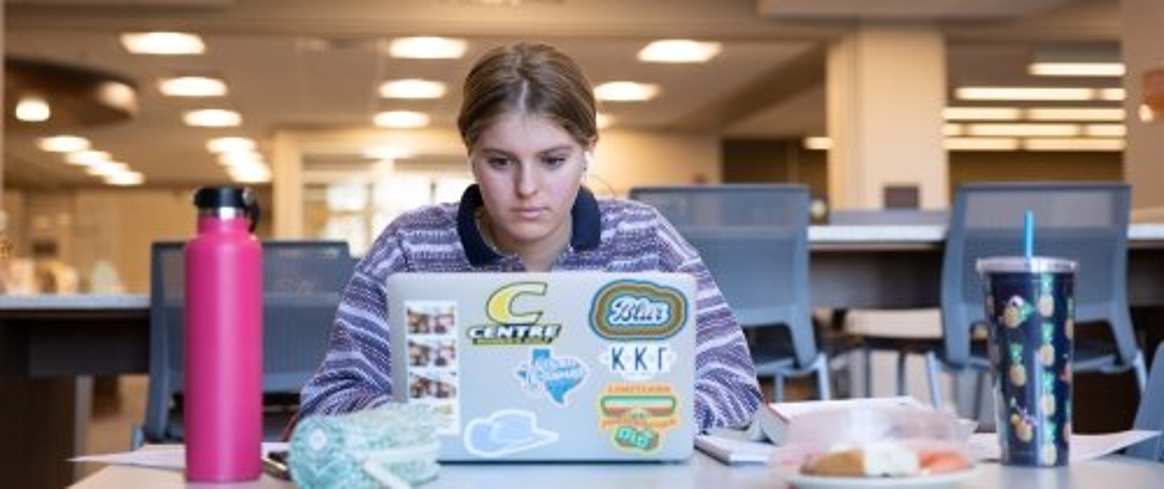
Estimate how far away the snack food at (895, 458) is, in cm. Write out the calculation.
Edges: (803, 460), (970, 459)
Physical size ~ 10.6 cm
Apparent size = sqrt((970 - 803)**2 + (460 - 459)**2) = 167 px
Focal length ~ 1420 px
Distance from the camera = focal length * physical size / apparent size = 1420 * 10.6 / 167 = 90.1 cm
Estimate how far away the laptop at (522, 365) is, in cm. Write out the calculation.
Edges: (391, 365), (693, 365)
Physical size ~ 23.2 cm
Apparent size = 693 - 391 = 302 px
Distance from the camera = focal length * physical size / apparent size = 1420 * 23.2 / 302 = 109.1 cm
